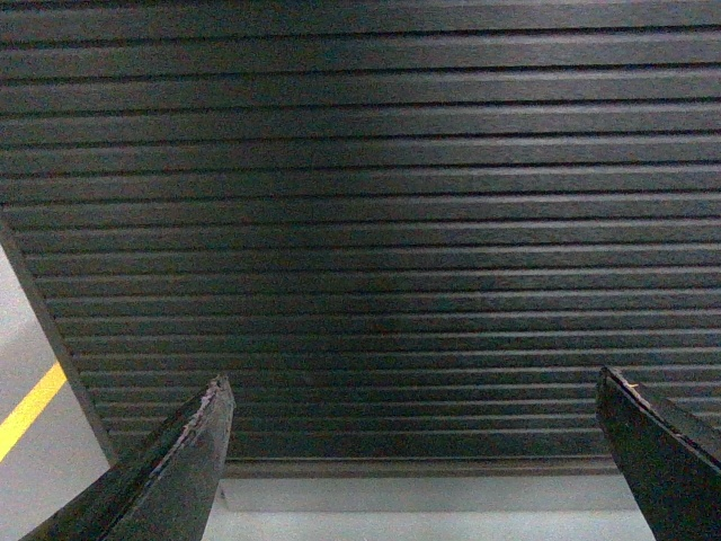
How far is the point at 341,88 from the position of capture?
0.995ft

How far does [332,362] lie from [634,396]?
0.359m

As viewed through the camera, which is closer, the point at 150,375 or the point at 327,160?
the point at 327,160

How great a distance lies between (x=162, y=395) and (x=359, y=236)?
0.877 ft

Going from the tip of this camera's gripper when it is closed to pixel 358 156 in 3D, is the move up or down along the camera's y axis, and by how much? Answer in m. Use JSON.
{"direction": "up", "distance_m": 0.111}

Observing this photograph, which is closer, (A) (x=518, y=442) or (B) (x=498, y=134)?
(B) (x=498, y=134)

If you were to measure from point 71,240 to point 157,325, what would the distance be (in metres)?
0.098

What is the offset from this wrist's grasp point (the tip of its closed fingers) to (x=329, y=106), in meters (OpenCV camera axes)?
(-0.039, -0.141, 0.210)

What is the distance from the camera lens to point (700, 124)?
0.317 metres

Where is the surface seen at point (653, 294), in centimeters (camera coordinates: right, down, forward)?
(24.2, 1.4, 38.9)

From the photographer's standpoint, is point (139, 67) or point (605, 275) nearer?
point (139, 67)

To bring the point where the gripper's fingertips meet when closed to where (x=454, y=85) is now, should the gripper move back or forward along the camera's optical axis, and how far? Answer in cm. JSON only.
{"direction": "forward", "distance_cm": 20.3}

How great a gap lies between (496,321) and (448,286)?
5.9 cm

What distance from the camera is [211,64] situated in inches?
11.78

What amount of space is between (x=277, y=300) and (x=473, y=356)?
18.7 centimetres

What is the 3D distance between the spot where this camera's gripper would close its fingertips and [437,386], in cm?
35.6

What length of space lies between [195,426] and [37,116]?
345mm

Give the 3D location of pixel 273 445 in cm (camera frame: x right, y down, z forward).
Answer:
(-10.8, 18.1, 48.8)

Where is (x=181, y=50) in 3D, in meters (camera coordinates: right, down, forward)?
(-0.126, -0.151, 0.296)

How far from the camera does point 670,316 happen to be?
1.312 ft

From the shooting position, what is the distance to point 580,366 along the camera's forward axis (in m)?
0.431

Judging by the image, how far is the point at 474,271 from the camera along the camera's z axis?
0.378 meters

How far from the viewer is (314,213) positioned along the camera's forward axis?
1.143 ft

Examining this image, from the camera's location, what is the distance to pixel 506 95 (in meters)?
0.309

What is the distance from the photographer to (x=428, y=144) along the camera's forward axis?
32.3 cm
